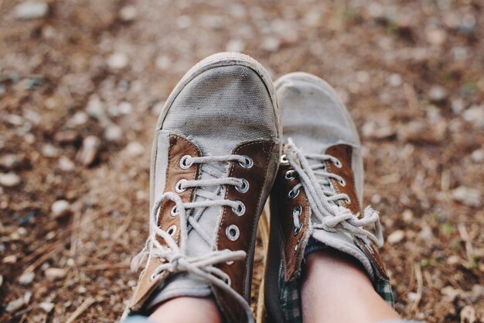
Q1. How much farther away does the small pebble at (88, 150) sit than the shoe tongue at (206, 213), in inches? Just the number.
A1. 5.6

Q2. Please tell me the depth of the gray canvas upper at (213, 132) as seen from the camera. Measure in inches. Just the number.
A2. 21.9

Q3. Checking: how far is the brown leather shoe panel at (165, 214) from my camera right now, in inches? Just the number.
A3. 20.7

Q4. How much distance separates the camera from the point at (72, 78), in inches? Just the number.
A4. 27.9

